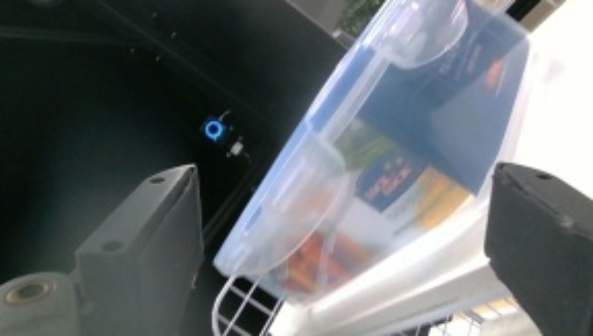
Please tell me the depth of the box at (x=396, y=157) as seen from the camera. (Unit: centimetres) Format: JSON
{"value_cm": 15.4}
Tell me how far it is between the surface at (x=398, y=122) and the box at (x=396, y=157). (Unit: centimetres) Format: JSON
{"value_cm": 1.2}
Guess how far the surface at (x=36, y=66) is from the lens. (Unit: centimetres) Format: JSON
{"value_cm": 138.6}
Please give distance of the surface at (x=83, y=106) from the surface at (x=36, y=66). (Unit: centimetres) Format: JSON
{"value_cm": 18.3}
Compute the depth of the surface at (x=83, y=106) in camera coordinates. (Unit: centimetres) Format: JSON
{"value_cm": 140.1}
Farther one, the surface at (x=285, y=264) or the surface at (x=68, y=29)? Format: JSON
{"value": "surface at (x=68, y=29)"}
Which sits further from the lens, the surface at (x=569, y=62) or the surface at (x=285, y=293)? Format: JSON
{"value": "surface at (x=285, y=293)"}
